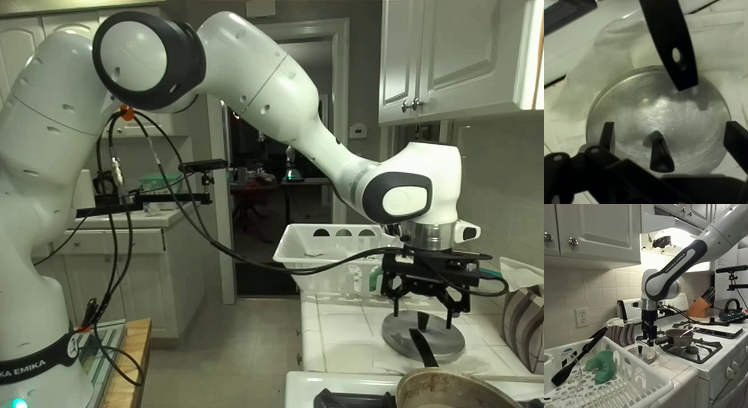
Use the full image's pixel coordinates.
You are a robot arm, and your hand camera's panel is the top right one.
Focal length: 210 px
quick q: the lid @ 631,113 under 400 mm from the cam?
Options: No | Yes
Yes
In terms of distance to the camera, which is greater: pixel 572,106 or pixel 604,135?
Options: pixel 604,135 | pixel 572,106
pixel 572,106
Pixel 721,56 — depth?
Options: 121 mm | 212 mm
212 mm
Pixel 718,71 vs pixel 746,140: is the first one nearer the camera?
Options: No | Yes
No
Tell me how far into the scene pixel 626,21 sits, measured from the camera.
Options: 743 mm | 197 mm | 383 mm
197 mm
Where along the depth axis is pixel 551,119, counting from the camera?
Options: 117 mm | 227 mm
227 mm
